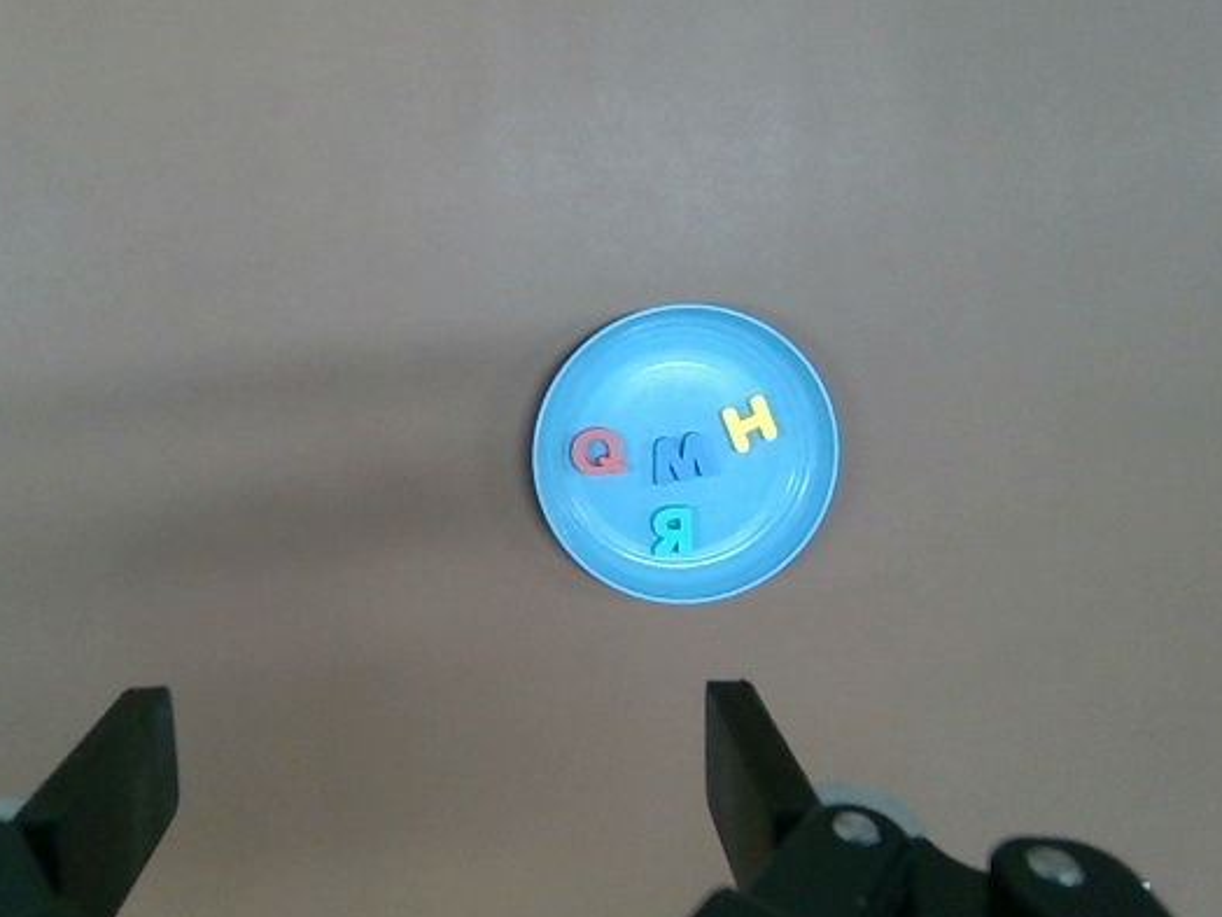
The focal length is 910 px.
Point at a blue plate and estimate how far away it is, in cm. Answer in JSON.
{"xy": [686, 439], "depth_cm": 59.8}
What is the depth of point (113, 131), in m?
0.588
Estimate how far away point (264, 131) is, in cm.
58.5
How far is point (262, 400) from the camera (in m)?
0.606
